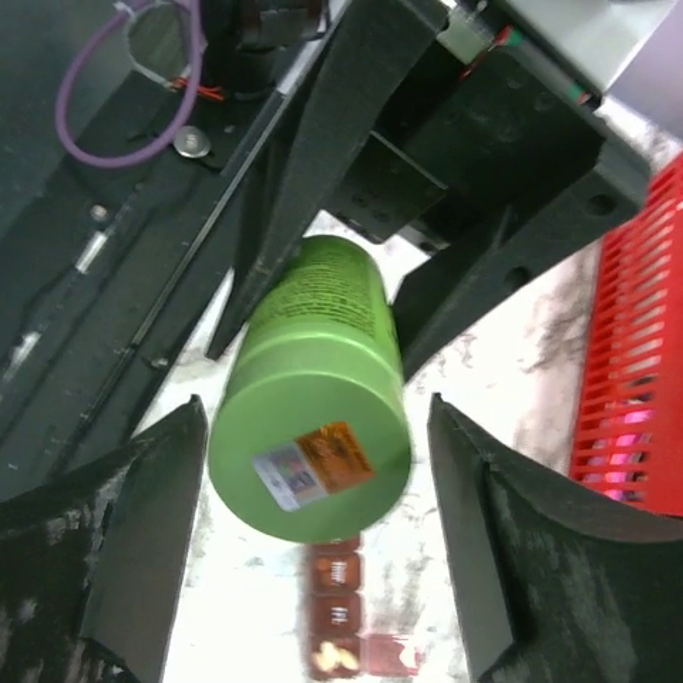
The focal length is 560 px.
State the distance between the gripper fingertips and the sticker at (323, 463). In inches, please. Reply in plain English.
The distance from the fingertips to the sticker at (323, 463) is 0.8 in.
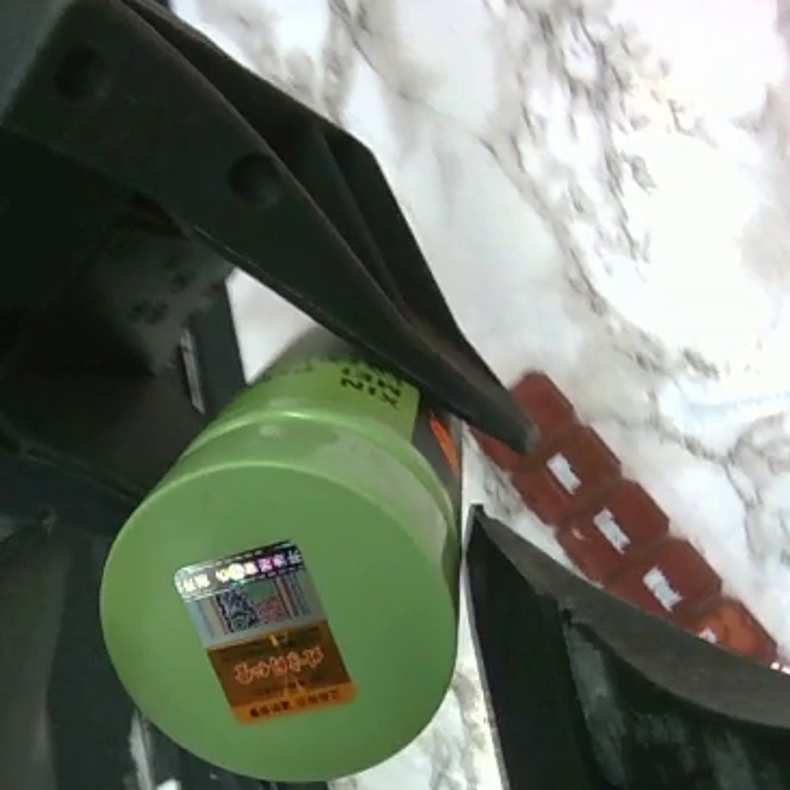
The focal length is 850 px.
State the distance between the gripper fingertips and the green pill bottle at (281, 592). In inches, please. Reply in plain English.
The distance from the fingertips to the green pill bottle at (281, 592) is 1.5 in.
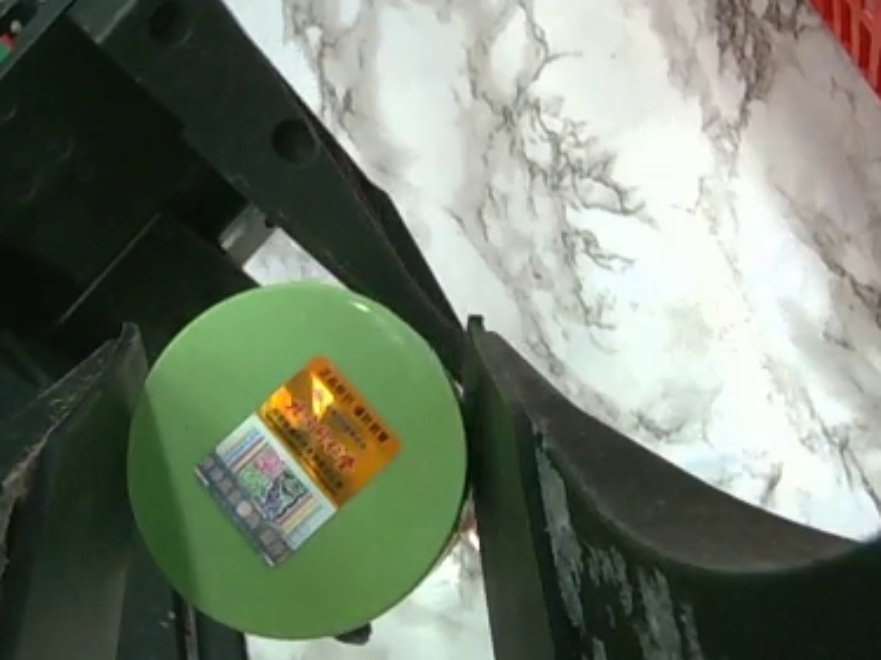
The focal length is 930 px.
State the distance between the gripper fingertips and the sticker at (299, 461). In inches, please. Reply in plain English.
The distance from the fingertips to the sticker at (299, 461) is 0.9 in.
